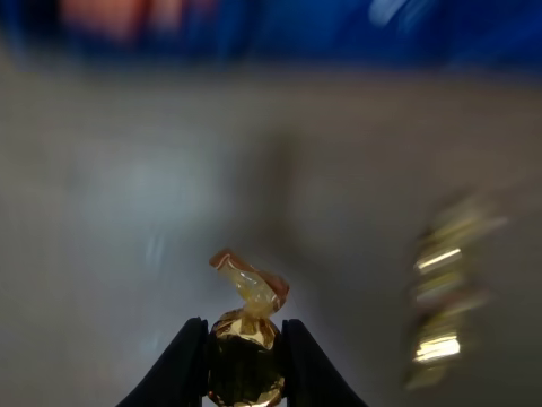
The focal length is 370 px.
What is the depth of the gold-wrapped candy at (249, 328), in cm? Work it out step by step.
Real size ≈ 1.5 cm
Endpoints: (212, 327), (277, 329)
Apparent size = √((277 - 212)² + (329 - 327)²) = 65 px
Distance from the camera = focal length × real size / apparent size = 370 × 1.5 / 65 = 8.5 cm
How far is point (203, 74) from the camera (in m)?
0.20
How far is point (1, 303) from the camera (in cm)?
20.0
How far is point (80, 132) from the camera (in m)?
0.20
